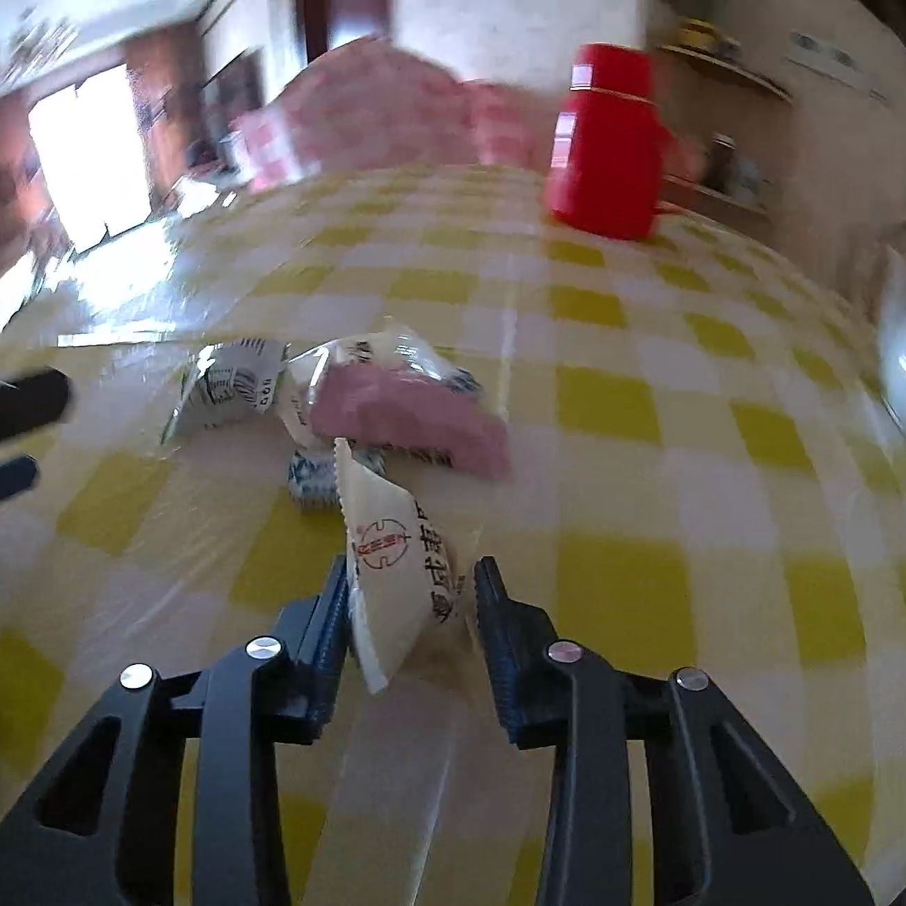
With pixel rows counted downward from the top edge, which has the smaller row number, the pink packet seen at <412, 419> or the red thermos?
The red thermos.
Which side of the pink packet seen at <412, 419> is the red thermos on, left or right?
Right.
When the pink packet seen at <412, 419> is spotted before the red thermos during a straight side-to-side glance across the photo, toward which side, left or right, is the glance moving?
Right.
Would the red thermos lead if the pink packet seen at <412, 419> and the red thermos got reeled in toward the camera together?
No.
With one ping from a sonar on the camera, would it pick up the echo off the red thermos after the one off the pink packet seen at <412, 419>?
Yes.
